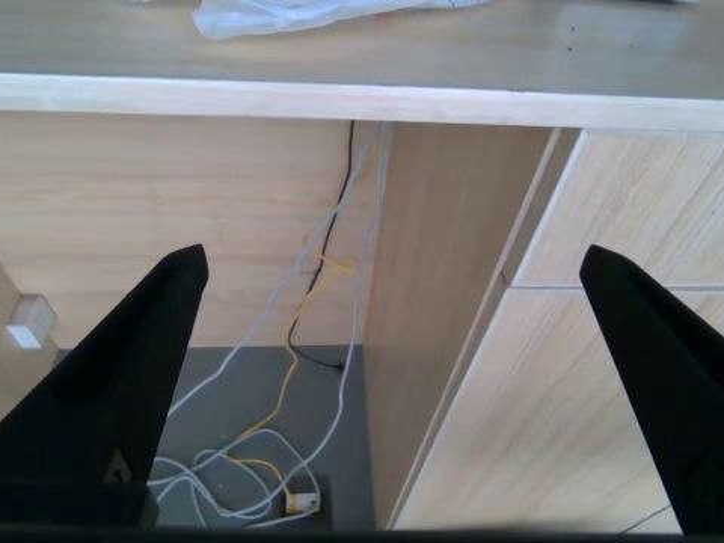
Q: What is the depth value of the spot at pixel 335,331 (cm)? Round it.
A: The spot at pixel 335,331 sits about 117 cm away.
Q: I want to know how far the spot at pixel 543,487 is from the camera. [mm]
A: Estimated at 690 mm.
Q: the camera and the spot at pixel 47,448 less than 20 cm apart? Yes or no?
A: yes
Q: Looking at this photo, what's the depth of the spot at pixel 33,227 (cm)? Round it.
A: 91 cm, roughly.
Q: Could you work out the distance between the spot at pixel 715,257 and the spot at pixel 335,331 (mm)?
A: I get 876 mm.
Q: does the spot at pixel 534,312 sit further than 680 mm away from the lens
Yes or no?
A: no
